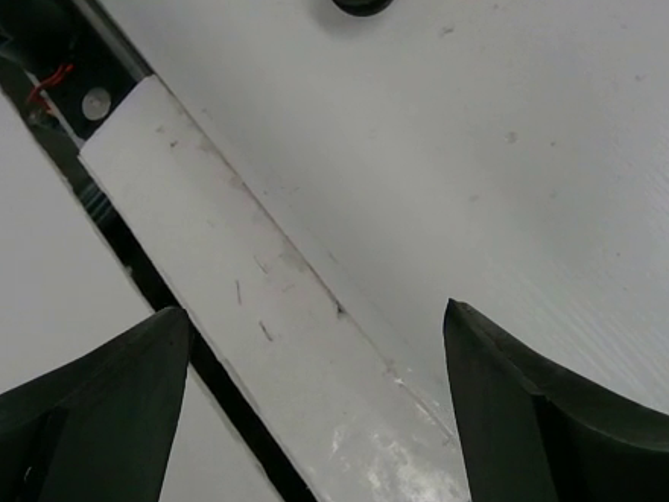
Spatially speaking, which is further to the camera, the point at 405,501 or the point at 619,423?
the point at 405,501

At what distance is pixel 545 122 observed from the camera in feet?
1.234

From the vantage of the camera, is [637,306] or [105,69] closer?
[637,306]

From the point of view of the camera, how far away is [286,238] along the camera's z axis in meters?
0.435

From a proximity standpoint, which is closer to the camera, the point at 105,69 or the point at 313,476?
the point at 313,476

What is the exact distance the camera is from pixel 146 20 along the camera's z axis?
0.503 meters

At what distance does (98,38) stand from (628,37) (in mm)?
419

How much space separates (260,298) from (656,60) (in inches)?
11.79

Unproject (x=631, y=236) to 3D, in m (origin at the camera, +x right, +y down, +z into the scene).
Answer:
(0.176, -0.009, 0.352)

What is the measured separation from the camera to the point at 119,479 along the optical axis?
0.102 meters

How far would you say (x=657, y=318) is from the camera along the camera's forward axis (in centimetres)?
34.3

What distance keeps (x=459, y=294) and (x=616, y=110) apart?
147 mm

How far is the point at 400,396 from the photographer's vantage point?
1.290 feet

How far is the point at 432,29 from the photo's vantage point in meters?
0.409

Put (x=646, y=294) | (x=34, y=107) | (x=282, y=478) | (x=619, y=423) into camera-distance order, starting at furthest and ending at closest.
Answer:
(x=34, y=107) → (x=282, y=478) → (x=646, y=294) → (x=619, y=423)

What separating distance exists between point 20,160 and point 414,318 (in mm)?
395

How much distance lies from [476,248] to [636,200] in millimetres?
98

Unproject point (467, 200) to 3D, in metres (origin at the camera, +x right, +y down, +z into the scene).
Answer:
(0.086, -0.033, 0.390)

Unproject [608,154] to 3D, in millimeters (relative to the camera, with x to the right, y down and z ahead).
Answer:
(166, -59, 361)

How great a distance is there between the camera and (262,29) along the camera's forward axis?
45.9cm

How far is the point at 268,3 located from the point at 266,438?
0.328 metres

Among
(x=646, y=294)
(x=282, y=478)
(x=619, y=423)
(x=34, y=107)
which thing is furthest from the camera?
(x=34, y=107)

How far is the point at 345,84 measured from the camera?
42.9 centimetres
